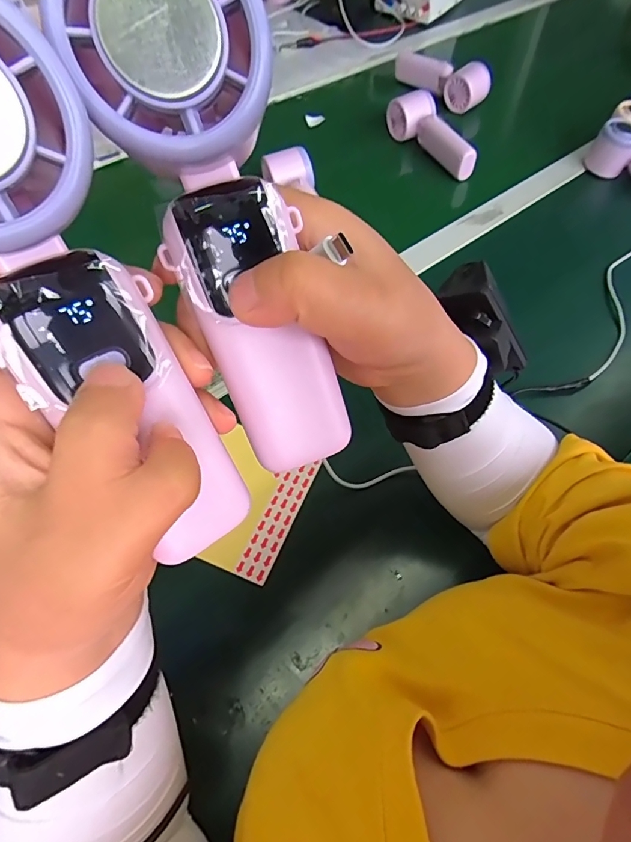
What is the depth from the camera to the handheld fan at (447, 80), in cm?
76.1
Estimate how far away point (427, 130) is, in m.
0.63
